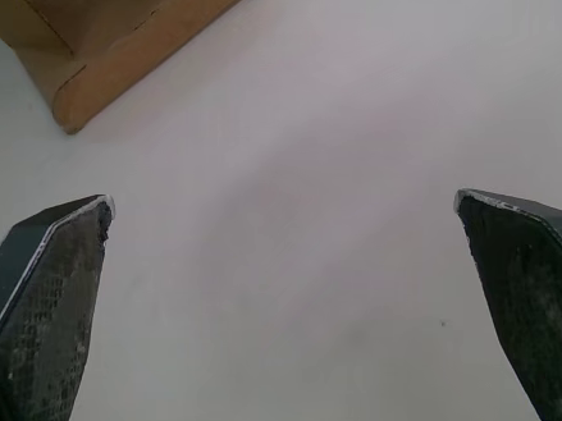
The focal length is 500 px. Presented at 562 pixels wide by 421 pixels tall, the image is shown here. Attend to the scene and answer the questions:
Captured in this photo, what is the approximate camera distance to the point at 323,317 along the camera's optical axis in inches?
4.86

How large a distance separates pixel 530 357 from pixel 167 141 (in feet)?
0.40

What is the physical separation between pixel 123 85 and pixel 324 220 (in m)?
0.10

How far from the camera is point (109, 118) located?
0.17 metres

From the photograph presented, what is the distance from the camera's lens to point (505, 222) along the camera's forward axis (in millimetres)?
87

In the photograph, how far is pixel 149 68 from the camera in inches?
7.13

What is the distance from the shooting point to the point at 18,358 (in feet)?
0.20

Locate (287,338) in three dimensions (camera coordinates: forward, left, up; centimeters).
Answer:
(12.5, -0.1, -3.1)

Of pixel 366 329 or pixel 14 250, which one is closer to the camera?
pixel 14 250

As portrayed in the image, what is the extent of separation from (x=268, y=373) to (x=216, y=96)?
91 millimetres

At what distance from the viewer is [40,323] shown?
67 millimetres

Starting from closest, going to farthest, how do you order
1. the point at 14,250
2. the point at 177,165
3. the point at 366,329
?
the point at 14,250, the point at 366,329, the point at 177,165

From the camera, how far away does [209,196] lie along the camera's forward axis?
0.489 feet

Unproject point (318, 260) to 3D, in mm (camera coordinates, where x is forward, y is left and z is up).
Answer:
(131, -9, -13)

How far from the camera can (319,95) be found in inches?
6.09

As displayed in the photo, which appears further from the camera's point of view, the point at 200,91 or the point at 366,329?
the point at 200,91

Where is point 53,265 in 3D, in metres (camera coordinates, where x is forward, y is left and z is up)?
(0.072, 0.033, -0.008)

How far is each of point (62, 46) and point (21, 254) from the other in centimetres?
15.1

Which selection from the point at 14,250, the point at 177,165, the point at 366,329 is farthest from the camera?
the point at 177,165

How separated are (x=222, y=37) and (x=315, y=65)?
3.9 cm

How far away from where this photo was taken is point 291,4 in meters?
0.17

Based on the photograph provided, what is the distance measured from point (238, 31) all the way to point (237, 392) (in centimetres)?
12.0

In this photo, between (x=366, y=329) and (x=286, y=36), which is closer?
(x=366, y=329)
